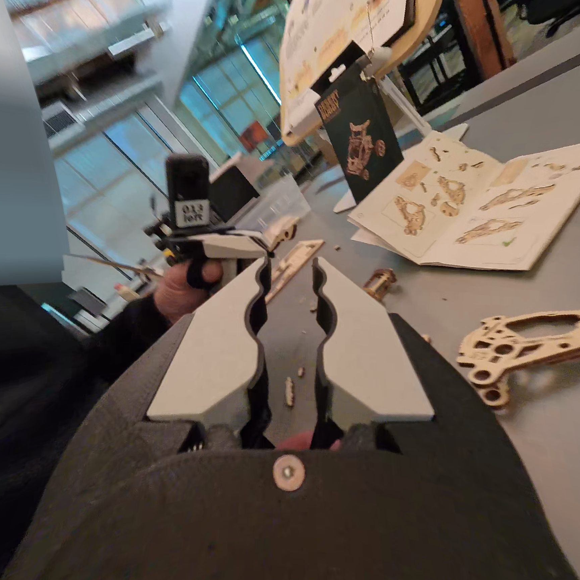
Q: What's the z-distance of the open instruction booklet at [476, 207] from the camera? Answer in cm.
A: 27 cm
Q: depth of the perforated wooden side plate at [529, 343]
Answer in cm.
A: 15 cm
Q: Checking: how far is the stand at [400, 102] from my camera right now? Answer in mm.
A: 401 mm
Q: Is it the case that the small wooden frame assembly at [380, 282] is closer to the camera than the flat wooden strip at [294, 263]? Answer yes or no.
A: yes
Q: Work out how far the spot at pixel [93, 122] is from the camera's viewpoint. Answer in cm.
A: 377 cm
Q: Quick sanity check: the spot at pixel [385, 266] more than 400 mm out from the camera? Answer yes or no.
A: no
